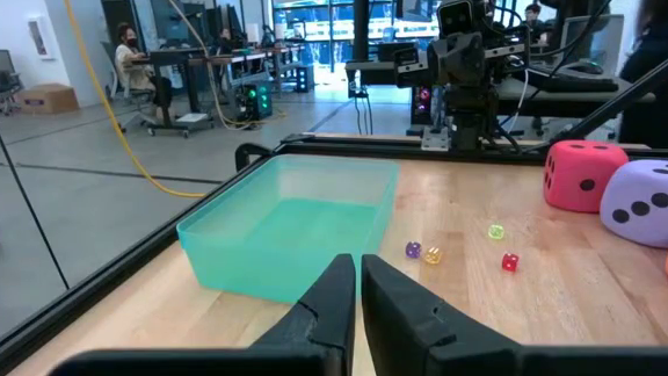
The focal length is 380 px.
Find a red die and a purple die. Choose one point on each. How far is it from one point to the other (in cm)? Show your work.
Red die: at (585, 161), depth: about 47.4 cm
Purple die: at (646, 195), depth: about 40.4 cm
Offset across the image: about 4.7 cm
Depth offset = 47.4 - 40.4 = 7.0 cm
Straight-line distance = sqrt(offset across the image^2 + depth offset^2) = sqrt(4.7^2 + 7.0^2) = 8.4 cm
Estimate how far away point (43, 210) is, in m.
2.713
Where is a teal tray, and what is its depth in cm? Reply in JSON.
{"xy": [306, 210], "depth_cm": 54.4}
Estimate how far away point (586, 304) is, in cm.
33.7
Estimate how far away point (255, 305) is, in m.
0.357
